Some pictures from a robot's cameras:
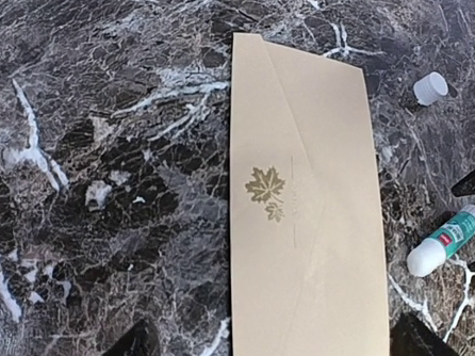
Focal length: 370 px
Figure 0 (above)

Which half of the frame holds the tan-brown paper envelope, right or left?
right
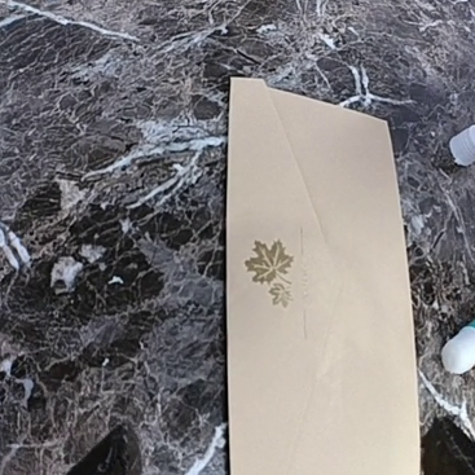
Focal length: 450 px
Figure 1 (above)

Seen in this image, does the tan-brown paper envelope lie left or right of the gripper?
right
